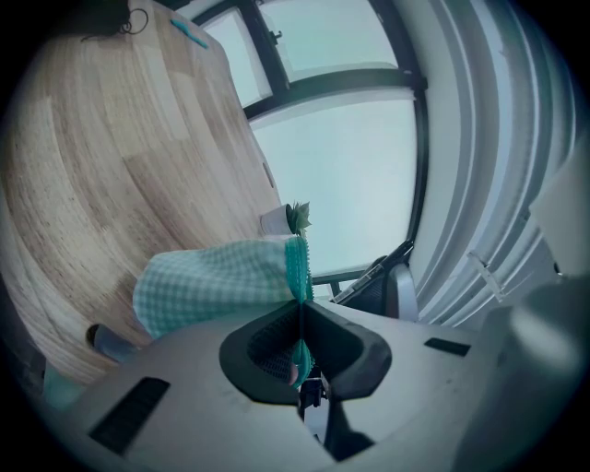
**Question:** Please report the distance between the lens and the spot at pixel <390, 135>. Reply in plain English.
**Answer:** Roughly 716mm.

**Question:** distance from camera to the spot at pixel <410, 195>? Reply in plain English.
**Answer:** Roughly 934mm from the viewpoint.

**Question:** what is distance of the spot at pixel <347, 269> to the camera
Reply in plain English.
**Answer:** 1515mm, roughly.

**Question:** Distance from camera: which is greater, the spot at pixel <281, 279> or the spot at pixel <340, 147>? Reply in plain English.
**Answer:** The spot at pixel <340, 147>, it's more distant.

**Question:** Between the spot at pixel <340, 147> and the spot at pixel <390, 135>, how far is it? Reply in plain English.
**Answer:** About 361mm.

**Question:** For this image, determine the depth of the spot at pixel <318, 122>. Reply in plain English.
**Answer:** The depth is 735mm.

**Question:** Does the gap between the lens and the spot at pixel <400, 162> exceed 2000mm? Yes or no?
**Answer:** No.

